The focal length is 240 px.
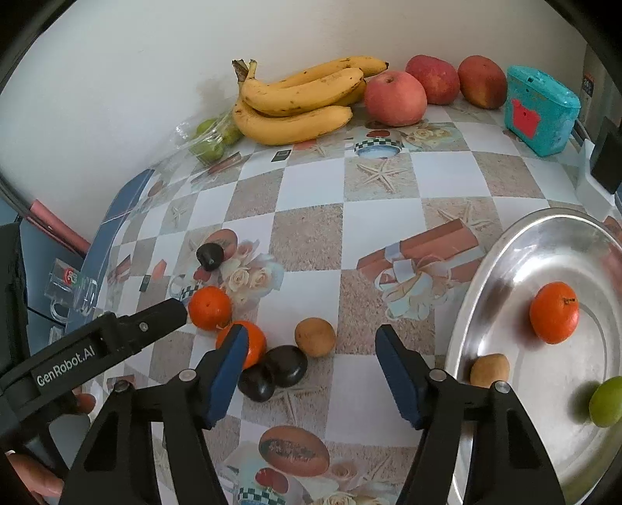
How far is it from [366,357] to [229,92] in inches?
18.05

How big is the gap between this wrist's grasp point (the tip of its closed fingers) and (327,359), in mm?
37

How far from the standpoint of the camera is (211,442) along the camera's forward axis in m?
0.15

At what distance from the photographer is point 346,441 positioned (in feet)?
0.40

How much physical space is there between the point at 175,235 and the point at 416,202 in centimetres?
28.5

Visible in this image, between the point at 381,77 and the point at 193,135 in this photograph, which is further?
the point at 193,135

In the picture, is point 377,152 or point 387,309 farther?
point 377,152

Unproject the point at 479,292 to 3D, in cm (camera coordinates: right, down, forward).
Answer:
(9.3, 1.4, 10.6)

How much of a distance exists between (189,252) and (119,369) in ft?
0.64

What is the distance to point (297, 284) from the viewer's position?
18.5 centimetres

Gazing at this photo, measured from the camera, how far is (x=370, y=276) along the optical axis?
16.6cm

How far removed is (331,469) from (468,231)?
198mm

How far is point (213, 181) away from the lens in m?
0.30

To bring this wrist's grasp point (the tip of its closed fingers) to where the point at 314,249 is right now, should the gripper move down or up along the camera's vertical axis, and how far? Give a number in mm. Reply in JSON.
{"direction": "up", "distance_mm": 51}

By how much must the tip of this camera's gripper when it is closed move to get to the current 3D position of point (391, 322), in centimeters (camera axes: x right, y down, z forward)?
(5.3, 0.0, 2.0)

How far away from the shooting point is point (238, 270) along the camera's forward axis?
0.21 metres

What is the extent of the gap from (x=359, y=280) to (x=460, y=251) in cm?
8.0

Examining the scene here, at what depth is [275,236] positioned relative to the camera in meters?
0.21

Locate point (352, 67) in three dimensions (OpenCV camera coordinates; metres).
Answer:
(0.053, -0.251, 0.217)

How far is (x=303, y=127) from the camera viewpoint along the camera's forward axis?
24.5 centimetres

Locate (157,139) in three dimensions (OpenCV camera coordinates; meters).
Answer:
(-0.363, -0.304, 0.421)

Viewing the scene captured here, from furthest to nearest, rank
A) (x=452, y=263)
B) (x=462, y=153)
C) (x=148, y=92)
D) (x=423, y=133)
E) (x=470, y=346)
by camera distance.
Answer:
(x=148, y=92)
(x=423, y=133)
(x=462, y=153)
(x=452, y=263)
(x=470, y=346)

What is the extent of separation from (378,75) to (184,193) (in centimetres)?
31.0

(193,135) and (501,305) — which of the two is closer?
(501,305)

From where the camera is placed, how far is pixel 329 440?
0.13 meters

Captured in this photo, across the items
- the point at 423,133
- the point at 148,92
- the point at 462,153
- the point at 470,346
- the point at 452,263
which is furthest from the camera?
the point at 148,92

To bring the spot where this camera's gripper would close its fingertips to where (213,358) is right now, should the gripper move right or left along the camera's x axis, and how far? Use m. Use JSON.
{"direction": "left", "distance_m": 0.039}
